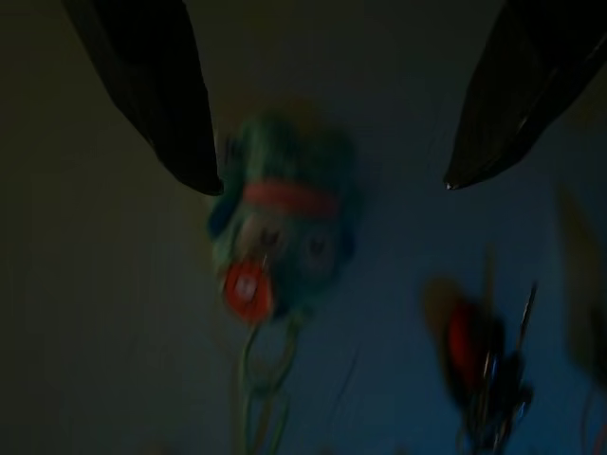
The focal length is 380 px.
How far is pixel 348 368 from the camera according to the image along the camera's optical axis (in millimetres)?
210

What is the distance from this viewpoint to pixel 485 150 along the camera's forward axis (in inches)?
3.61

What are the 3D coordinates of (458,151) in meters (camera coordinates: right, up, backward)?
(0.043, 0.023, -0.103)

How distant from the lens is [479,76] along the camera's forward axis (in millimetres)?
89

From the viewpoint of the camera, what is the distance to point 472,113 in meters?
0.094

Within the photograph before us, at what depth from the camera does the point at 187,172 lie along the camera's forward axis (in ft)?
0.303

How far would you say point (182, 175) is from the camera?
0.304ft

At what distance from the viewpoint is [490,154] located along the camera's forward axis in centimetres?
9.0

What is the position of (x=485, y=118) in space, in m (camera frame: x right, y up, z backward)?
(0.043, 0.028, -0.089)

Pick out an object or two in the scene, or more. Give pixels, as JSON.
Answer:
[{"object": "keys", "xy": [484, 370]}]

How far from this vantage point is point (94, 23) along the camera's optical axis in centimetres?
6.4

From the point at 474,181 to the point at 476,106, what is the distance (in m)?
0.020
